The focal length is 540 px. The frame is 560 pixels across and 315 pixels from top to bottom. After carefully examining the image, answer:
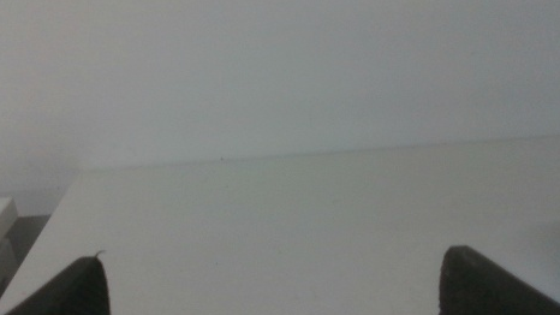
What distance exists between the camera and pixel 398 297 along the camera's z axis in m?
0.406

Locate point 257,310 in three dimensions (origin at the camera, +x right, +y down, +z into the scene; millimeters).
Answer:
(-16, 113, 400)

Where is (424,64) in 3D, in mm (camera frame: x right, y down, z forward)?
(163, -105, 618)

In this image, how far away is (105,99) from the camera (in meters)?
0.613

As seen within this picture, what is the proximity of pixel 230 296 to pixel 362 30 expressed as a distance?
33.0cm

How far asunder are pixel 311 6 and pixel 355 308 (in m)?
0.327

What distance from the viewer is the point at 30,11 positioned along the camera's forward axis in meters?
0.566

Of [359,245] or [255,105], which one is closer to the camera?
[359,245]

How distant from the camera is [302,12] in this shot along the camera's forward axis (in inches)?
22.98

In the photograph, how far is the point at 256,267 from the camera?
44.8cm

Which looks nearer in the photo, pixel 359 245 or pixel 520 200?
pixel 359 245

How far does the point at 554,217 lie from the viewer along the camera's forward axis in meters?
0.491

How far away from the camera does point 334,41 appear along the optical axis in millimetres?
599

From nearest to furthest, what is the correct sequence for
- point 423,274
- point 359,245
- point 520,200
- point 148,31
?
point 423,274 → point 359,245 → point 520,200 → point 148,31

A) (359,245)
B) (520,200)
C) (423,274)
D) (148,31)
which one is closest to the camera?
(423,274)

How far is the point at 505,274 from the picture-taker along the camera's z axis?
0.102 m

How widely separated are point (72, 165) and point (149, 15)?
0.208 metres

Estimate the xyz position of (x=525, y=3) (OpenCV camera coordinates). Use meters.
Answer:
(0.264, -0.166, 0.595)

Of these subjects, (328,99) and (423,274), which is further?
(328,99)

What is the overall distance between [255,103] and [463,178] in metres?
0.239

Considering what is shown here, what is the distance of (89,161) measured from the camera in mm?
646

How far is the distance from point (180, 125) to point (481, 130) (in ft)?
1.169

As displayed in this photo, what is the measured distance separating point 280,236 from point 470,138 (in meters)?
0.302
